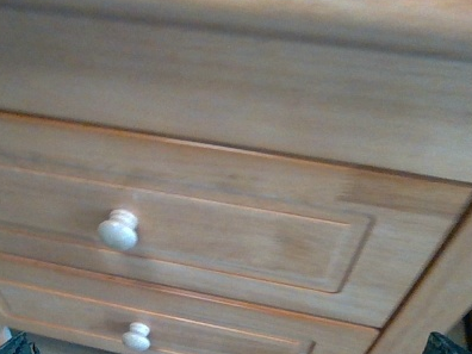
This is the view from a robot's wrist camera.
How far ahead of your fingertips is the round pale drawer knob near 117,233, counting only the way the gripper faces (metres)? Reply in plain English. 0.176m forward.
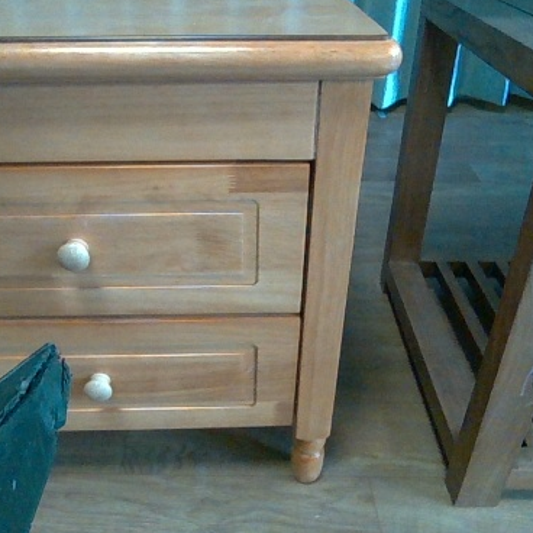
How far ahead of your fingertips is the round pale drawer knob near 73,254, counting only the way the gripper faces (metres)? Reply in plain English. 0.303m forward.
